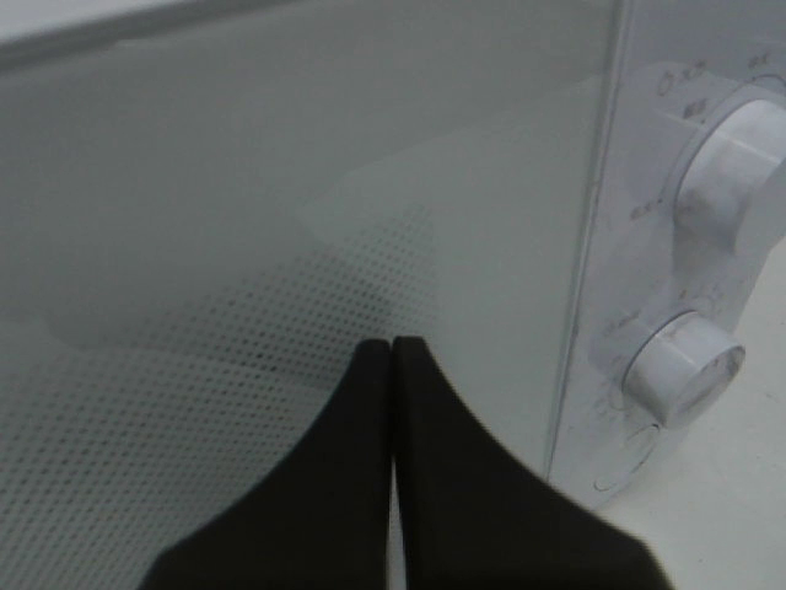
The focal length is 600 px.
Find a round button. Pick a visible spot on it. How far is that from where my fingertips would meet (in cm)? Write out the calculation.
Where the fingertips would meet: at (390, 427), depth ≈ 12.1 cm
Round button: at (689, 363), depth ≈ 18.2 cm
Forward = object depth - fingertip depth = 18.2 - 12.1 = 6.1 cm
Right of the fingertips ≈ 8.9 cm
Down from the fingertips ≈ -0.3 cm
Straight-line distance = √(forward² + right² + down²) = √(6.1² + 8.9² + (-0.3)²) = 10.8 cm
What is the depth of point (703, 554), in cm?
25.7
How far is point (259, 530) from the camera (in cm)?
6.0
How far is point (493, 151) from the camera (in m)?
0.12
